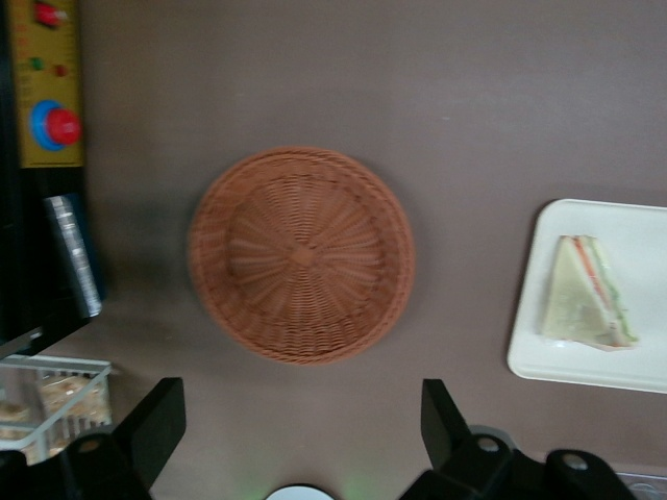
[request] Next, the distance between point 413,343 and point 39,341. Answer in centimetres. Leave out the unit.
[reply] 49.4
[request] How far is point 598,281 from point 533,102 in centimetres? Leave out the unit.
[reply] 25.1
[request] Camera distance of point 131,297 in centimetres? Leave out the unit.
[reply] 61.6
[request] How far off is point 131,297 from point 231,330 in centimetres? Leave out the unit.
[reply] 18.4
[request] How far into the scene is point 39,341, counting from the camera in centimetres? Leave out the unit.
[reply] 49.7
[request] Range to point 533,102 in centimetres? Leave out the unit.
[reply] 50.1
